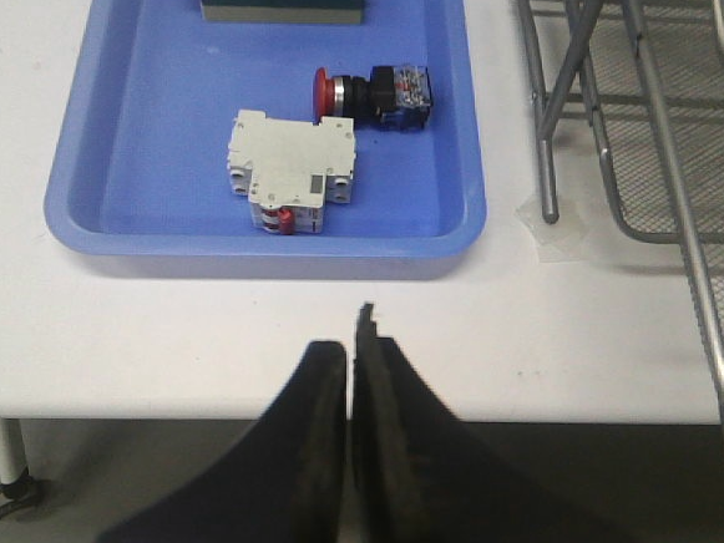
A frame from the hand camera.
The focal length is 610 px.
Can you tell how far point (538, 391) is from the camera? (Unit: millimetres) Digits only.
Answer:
358
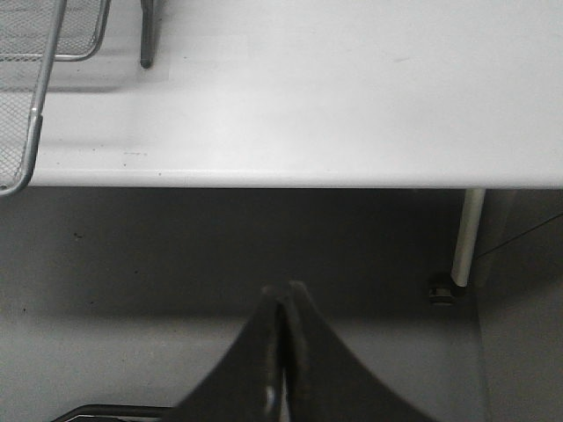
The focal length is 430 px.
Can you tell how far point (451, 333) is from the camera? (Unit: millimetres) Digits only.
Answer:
1081
